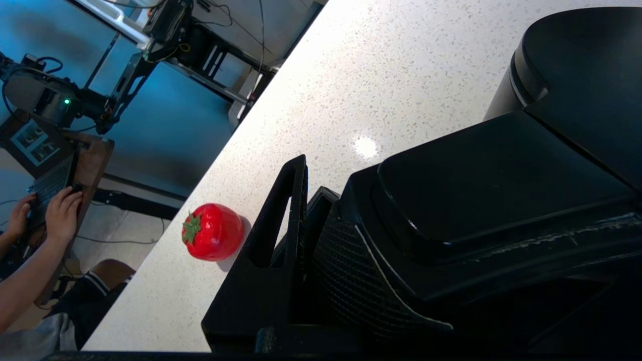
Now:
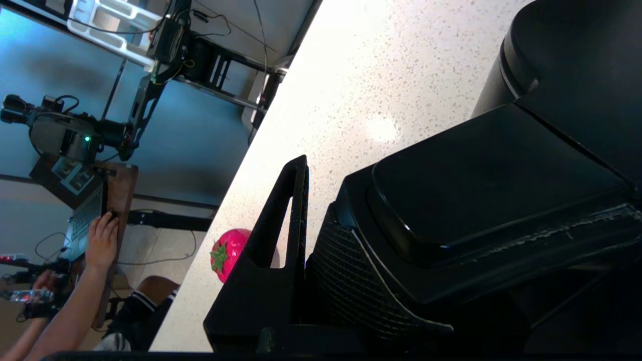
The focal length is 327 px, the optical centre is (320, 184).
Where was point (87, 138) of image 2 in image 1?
[67, 101]
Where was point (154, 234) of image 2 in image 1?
[119, 216]
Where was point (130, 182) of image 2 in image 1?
[104, 156]
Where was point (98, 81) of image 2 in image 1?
[85, 52]
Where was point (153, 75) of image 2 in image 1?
[146, 52]
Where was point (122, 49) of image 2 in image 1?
[118, 21]
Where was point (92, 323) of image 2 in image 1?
[35, 299]
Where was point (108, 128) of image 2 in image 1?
[89, 98]
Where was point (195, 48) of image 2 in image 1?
[193, 33]
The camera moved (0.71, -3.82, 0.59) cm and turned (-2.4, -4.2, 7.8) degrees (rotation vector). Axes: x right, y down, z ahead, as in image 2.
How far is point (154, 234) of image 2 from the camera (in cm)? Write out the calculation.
Match in image 1: (119, 216)
Lens distortion: small
With the camera's turn undone = (119, 216) rotated by (2.4, 4.2, -7.8) degrees = (156, 225)
Disparity in y = 225 - 234 = -9 px, too small to triangulate
Estimated depth: about 169.3 cm
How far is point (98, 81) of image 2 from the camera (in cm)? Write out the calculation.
Match in image 1: (85, 52)
Lens distortion: small
With the camera's turn undone = (85, 52) rotated by (2.4, 4.2, -7.8) degrees = (101, 74)
Disparity in y = 74 - 81 = -7 px, too small to triangulate
Estimated depth: about 131.3 cm
